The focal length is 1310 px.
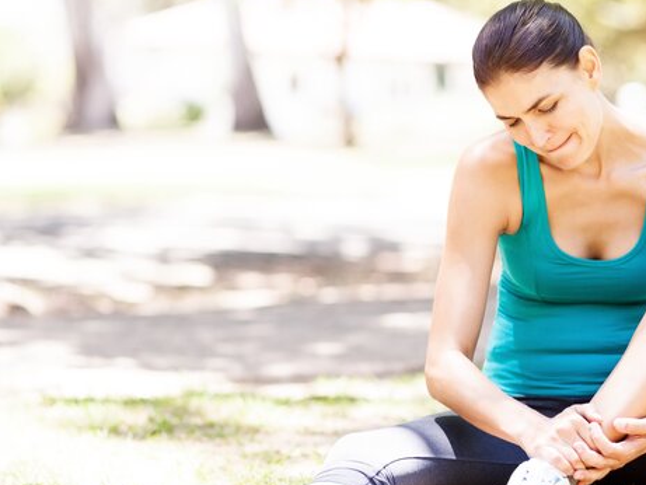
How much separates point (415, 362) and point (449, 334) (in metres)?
3.10

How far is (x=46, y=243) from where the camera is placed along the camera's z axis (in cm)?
1149

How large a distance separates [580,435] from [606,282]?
0.47 metres

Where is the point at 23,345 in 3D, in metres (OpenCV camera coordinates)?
(-1.51, 0.52, 6.69)

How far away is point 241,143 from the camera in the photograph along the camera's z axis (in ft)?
105

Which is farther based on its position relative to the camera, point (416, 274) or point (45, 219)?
point (45, 219)

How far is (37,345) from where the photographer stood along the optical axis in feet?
22.0

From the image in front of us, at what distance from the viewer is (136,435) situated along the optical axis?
442 centimetres

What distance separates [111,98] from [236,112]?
412 cm

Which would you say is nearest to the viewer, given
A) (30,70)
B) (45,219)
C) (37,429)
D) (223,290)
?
(37,429)

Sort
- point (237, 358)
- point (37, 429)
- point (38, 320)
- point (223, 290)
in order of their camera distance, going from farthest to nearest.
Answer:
point (223, 290) > point (38, 320) > point (237, 358) > point (37, 429)

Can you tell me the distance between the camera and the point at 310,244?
11947 mm

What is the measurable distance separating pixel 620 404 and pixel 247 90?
116 ft

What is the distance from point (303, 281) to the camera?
33.7ft

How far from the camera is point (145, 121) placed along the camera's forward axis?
40763 mm

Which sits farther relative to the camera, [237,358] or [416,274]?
[416,274]

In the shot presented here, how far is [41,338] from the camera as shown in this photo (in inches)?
272

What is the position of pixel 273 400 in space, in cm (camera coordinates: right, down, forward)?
(-19, 61, 510)

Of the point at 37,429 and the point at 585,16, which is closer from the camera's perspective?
the point at 37,429

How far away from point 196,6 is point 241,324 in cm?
5325

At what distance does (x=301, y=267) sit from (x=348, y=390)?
5.34 meters

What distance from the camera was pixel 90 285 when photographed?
9281mm

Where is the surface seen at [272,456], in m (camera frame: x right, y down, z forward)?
(-0.16, 0.67, 4.12)
